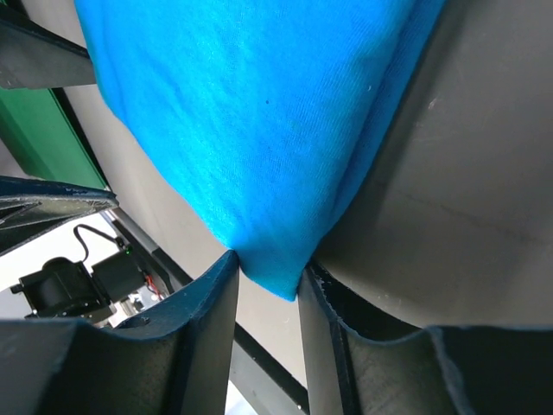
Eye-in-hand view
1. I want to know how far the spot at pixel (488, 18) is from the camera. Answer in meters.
0.061 meters
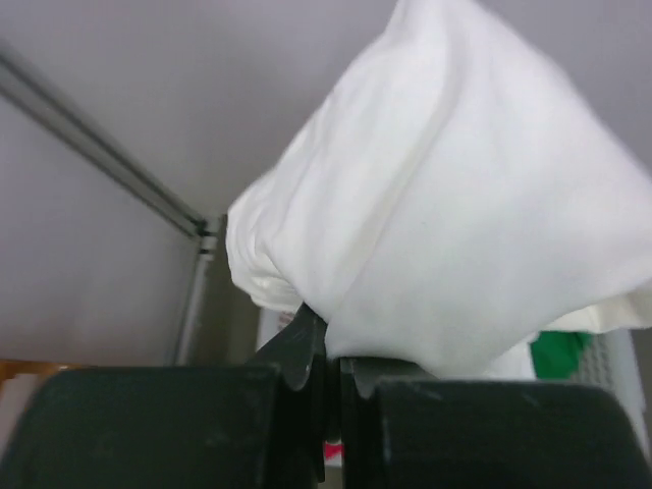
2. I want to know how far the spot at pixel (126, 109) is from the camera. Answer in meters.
0.397 meters
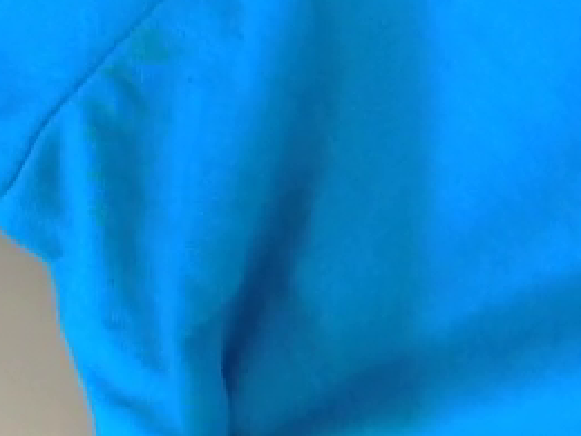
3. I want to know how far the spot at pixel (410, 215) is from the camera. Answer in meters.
0.131 meters
